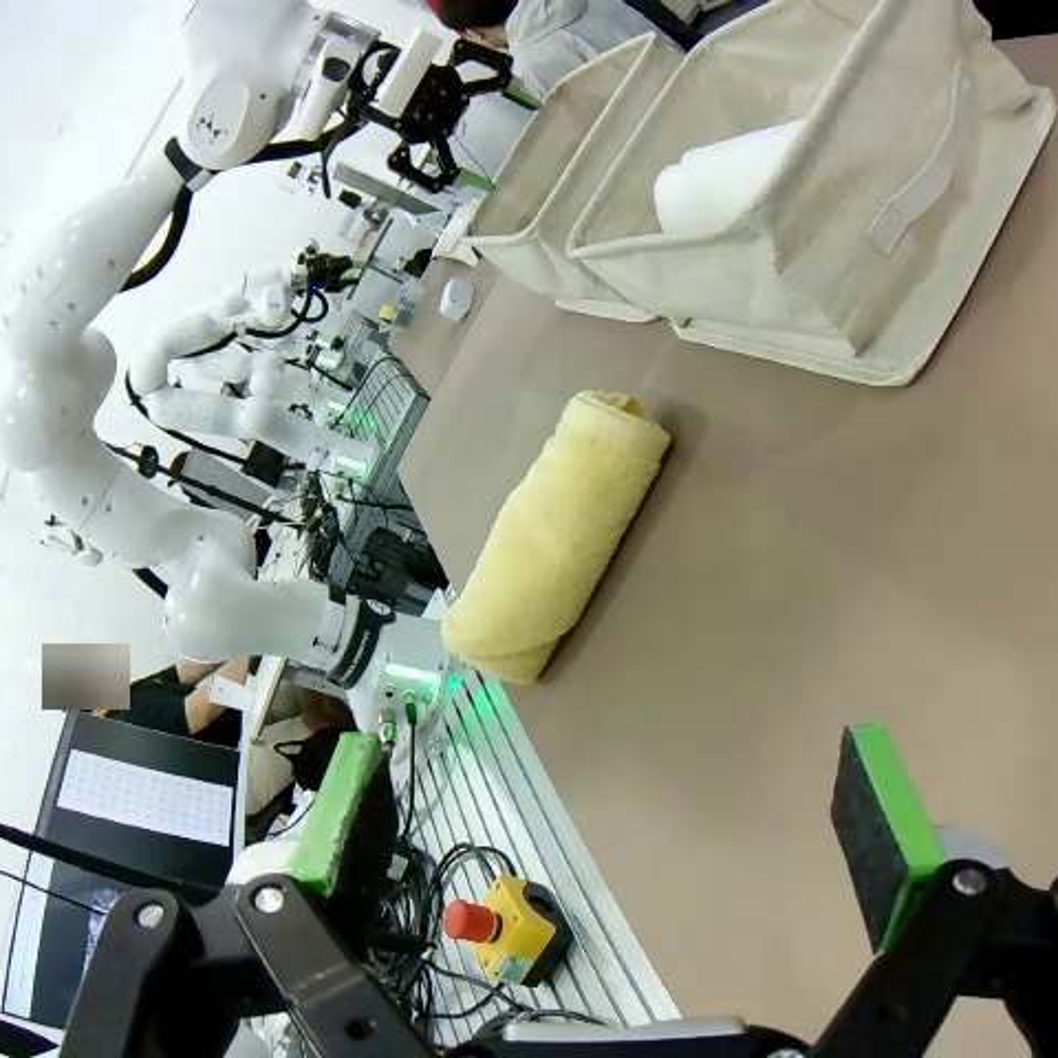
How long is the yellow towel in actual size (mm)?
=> 223
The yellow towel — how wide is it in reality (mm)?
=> 85
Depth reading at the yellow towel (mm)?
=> 541
